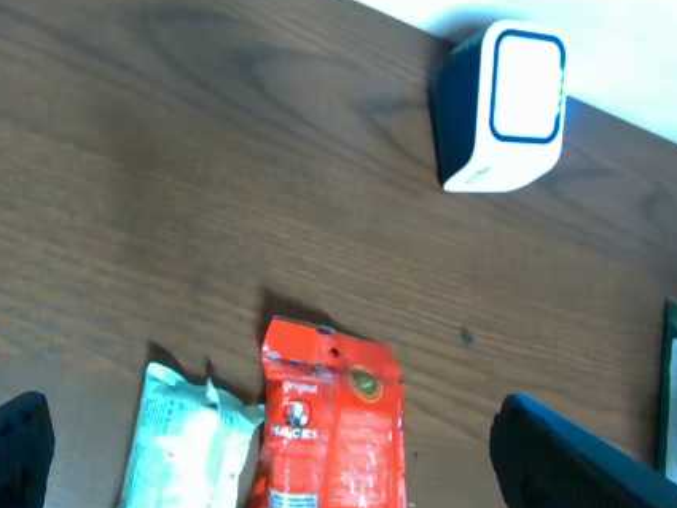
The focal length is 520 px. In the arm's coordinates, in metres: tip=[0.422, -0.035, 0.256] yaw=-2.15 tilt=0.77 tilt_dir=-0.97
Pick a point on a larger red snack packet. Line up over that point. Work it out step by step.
Larger red snack packet: at (330, 480)
Spot straight below the gripper: (122, 382)
Gap right in the picture ≈ 0.131 m
Gap up in the picture ≈ -0.059 m
Picture right, in the arm's axes = (cos(yaw), sin(yaw)) = (cos(-2.15), sin(-2.15)) = (-0.547, -0.837)
Picture up, in the arm's axes = (-sin(yaw), cos(yaw)) = (0.837, -0.547)
Move = gap right · picture right + gap up · picture up = 0.131 · (-0.547, -0.837) + (-0.059) · (0.837, -0.547) = (-0.121, -0.077) m
Goal = tip + move = (0.422, -0.035) + (-0.121, -0.077) = (0.301, -0.112) m
Length of the move = √((-0.121)² + (-0.077)²) = 0.143 m
Lined up to begin with (within 0.02 m)? 0.143 ≥ 0.02, so no
